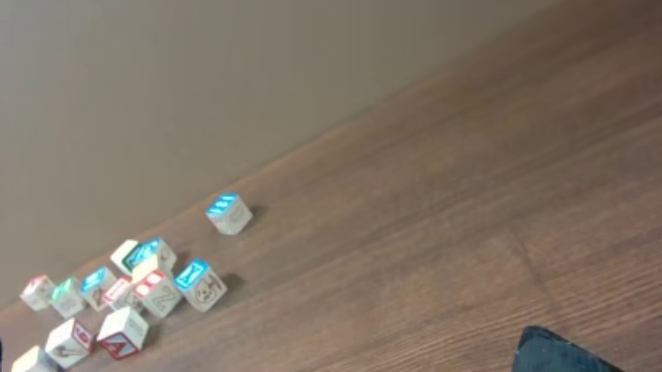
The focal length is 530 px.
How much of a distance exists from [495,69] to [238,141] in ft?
0.961

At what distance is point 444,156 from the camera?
1.547 ft

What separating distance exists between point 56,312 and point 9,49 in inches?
12.35

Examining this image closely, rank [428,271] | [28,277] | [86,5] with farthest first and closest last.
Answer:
[28,277] → [86,5] → [428,271]

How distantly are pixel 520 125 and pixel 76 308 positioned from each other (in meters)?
0.497

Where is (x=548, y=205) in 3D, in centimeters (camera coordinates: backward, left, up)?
(-36.7, -13.9, -1.2)

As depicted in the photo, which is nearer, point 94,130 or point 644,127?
point 644,127

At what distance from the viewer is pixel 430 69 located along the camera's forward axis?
0.613 metres

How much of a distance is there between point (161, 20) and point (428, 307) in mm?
407

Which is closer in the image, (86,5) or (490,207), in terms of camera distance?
(490,207)

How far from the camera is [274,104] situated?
61.3cm

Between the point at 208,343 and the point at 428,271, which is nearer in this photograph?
the point at 428,271

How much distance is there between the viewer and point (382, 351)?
0.337 m

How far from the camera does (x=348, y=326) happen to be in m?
0.366

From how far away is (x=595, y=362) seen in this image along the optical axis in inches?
3.29

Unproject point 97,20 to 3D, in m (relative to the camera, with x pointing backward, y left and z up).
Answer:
(-0.542, 0.254, 0.180)

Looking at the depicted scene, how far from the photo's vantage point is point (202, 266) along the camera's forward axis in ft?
1.515

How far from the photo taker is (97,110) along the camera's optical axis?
591 millimetres

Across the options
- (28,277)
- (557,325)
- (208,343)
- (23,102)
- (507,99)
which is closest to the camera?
(557,325)

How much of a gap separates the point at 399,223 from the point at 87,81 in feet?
1.280

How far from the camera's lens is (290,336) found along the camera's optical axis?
386 mm

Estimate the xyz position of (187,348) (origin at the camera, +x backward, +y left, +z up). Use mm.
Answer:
(-433, 119, -134)

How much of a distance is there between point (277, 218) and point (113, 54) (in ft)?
0.861
